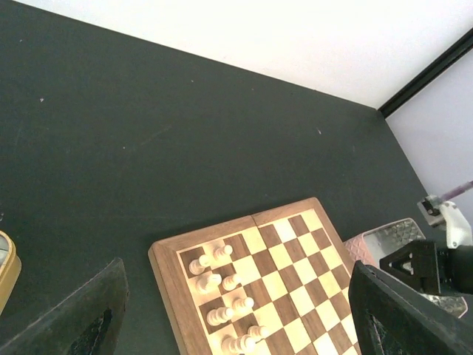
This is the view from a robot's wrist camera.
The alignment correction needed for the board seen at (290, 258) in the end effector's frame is 68 mm to the right and 198 mm down.
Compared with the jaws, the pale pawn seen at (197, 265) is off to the left.
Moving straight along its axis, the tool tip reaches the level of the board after 240 mm.
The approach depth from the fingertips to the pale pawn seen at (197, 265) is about 170 mm.
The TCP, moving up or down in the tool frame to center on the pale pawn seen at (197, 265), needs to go 149 mm down.
